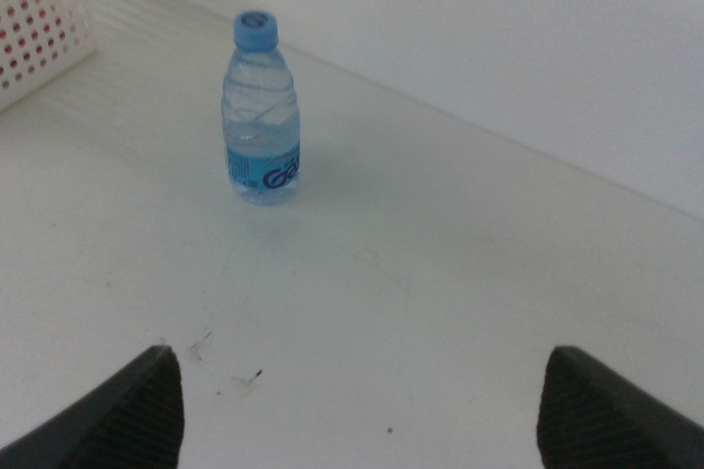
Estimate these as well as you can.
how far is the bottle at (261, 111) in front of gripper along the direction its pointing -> about 0.365 m
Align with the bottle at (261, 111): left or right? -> left
